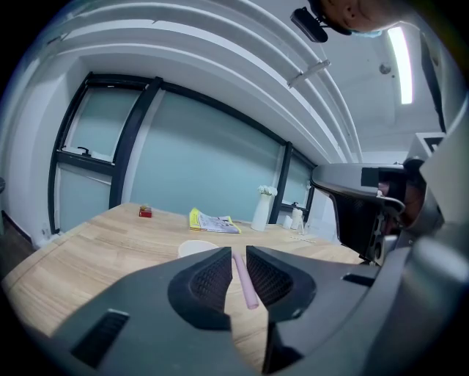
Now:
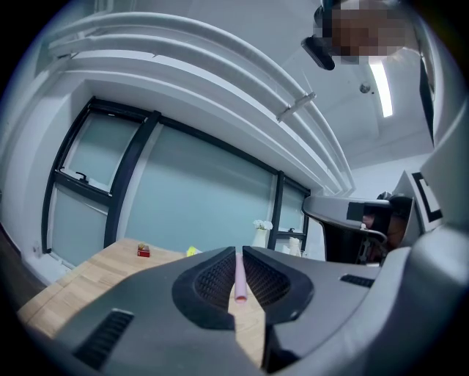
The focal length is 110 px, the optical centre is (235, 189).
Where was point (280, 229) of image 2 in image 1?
[283, 201]
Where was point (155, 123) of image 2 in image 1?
[157, 90]
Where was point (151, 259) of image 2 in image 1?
[153, 219]
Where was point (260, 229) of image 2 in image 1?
[264, 194]
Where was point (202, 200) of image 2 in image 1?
[207, 167]
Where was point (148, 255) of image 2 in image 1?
[150, 215]
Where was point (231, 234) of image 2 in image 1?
[235, 202]
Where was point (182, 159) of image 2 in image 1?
[186, 125]
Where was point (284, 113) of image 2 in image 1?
[296, 79]
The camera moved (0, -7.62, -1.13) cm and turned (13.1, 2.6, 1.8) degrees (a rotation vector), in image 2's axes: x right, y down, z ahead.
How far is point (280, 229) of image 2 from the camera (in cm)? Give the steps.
Same point in image 1: (283, 201)
Lens distortion: small
Corrected for the turn = (283, 201) rotated by (-13.1, -2.6, -1.8) degrees = (280, 226)
Disparity in y = 226 - 229 = -3 px, too small to triangulate
Depth ~ 144.7 cm
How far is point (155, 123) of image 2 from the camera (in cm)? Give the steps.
Same point in image 1: (157, 90)
Lens distortion: too large to triangulate
Depth ~ 81.1 cm
